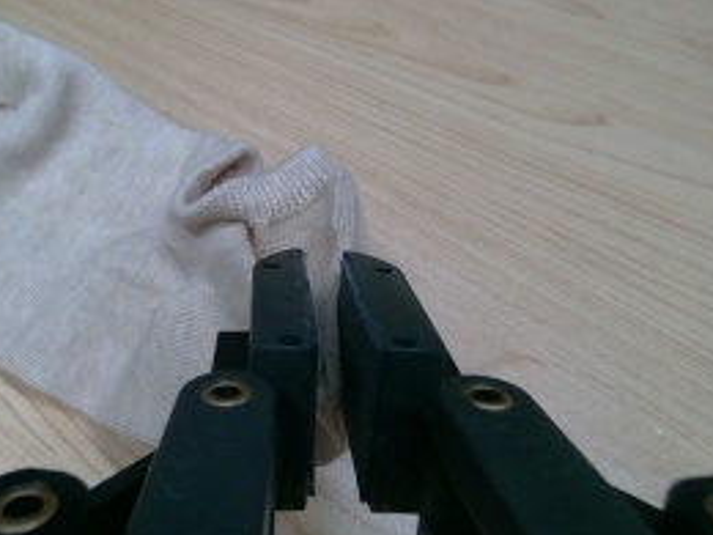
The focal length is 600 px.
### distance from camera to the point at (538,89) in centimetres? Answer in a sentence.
The estimated depth of the point at (538,89) from the camera is 21.1 centimeters.

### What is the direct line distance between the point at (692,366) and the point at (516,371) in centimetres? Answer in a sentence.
Going straight from the point at (692,366) to the point at (516,371) covers 4.2 centimeters.

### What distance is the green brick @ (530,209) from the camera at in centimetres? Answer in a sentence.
I can't answer that: there isn't a green brick in the photo.

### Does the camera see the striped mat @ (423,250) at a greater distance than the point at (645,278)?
I can't tell, because I don't see any striped mat.

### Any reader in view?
no

